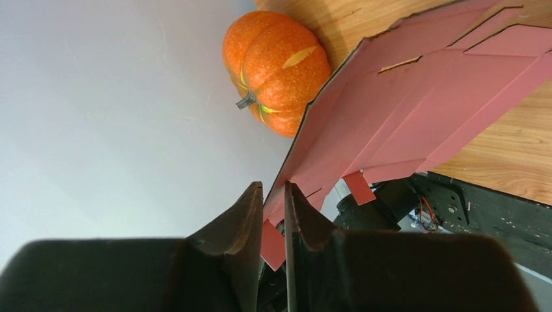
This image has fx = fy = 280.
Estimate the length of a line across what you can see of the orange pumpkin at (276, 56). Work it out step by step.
True span: about 15.9 cm
Endpoints: (247, 106), (296, 22)
Span in the image = sqrt((296 - 247)^2 + (106 - 22)^2) = 97 px
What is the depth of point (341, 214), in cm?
43.5
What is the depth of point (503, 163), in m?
0.303
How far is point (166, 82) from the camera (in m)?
0.588
